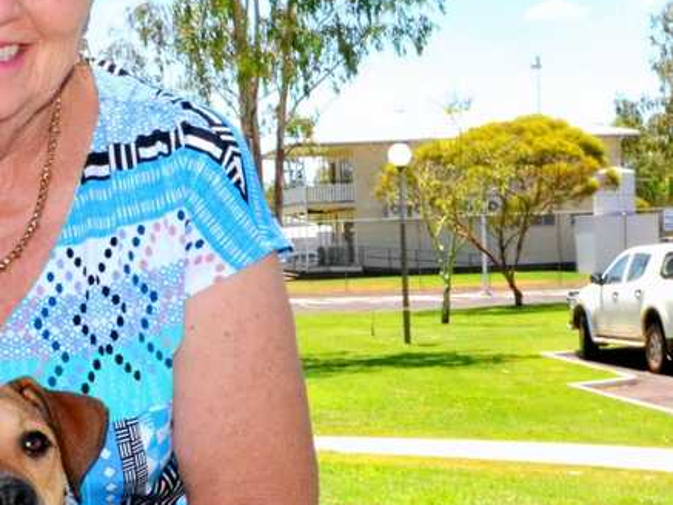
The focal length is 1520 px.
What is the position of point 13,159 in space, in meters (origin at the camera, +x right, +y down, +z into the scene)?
(-0.55, -0.16, 2.55)

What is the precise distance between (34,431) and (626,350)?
25969 millimetres

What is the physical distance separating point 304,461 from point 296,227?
219ft

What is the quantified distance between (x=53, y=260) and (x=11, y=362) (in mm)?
181

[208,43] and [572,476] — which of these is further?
[208,43]

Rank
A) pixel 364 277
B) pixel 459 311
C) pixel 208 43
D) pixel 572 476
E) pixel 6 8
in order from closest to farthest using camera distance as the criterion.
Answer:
pixel 6 8 → pixel 572 476 → pixel 208 43 → pixel 459 311 → pixel 364 277

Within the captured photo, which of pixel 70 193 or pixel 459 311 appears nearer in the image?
pixel 70 193

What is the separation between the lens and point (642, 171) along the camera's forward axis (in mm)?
79610

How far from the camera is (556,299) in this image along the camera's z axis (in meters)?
46.3

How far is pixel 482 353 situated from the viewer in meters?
27.6

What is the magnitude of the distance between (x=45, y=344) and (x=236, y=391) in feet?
1.09

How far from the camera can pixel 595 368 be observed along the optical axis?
24536 millimetres

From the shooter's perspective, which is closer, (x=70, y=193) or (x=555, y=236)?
(x=70, y=193)

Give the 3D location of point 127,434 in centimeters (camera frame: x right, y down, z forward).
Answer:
(-34, 30, 243)

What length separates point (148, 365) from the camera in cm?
243

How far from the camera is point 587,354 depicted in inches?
1056

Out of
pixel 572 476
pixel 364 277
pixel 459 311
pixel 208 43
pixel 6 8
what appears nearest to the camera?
pixel 6 8

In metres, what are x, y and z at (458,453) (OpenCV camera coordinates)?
(1.19, 1.98, 15.01)

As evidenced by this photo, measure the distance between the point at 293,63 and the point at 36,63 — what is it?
27.7 meters

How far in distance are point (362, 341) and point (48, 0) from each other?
29168 mm

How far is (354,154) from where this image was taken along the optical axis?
7646 centimetres

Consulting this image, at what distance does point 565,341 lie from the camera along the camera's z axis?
30.4m

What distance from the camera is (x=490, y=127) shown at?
4862 centimetres
